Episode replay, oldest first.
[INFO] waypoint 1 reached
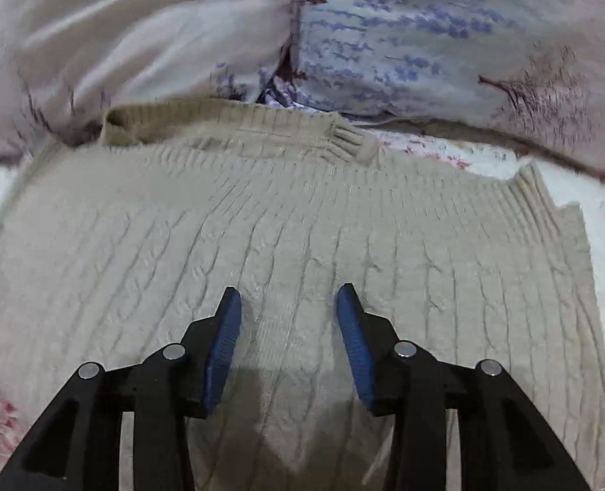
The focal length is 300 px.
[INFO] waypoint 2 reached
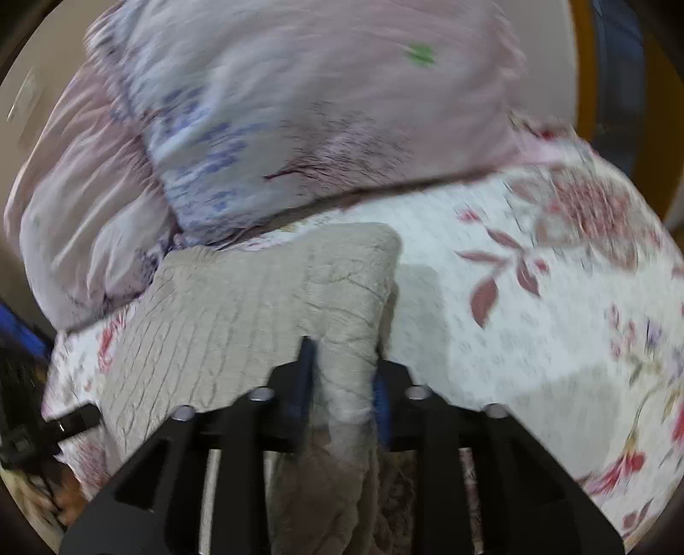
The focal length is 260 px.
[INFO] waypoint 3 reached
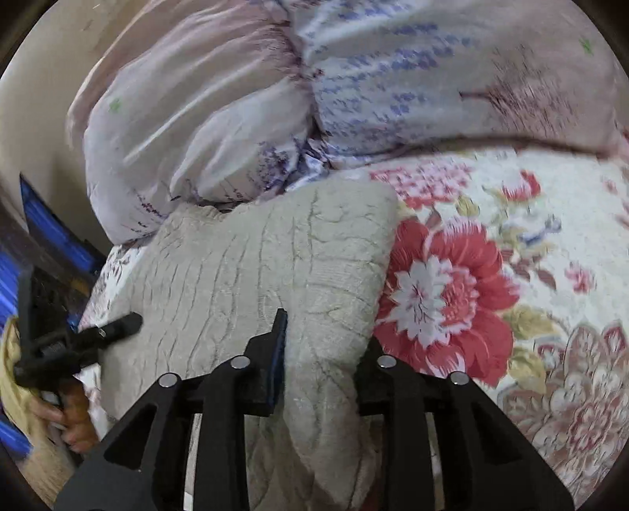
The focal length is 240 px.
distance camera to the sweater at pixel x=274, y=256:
16 centimetres
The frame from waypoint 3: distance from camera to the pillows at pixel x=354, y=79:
18 centimetres
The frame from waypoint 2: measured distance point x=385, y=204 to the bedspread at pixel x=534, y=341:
18 centimetres
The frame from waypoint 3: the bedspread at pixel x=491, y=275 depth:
12 centimetres
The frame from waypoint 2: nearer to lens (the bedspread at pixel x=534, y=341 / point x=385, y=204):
The bedspread at pixel x=534, y=341
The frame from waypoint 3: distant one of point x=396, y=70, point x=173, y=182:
Point x=173, y=182
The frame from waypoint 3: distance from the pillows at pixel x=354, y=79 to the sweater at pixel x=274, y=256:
17 centimetres
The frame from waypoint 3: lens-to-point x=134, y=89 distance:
18 centimetres
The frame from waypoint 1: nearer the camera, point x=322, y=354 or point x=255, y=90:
Point x=322, y=354
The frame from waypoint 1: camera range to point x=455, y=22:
14 centimetres
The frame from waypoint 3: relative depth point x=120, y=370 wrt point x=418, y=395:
9 centimetres
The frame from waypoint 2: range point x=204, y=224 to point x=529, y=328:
32 centimetres
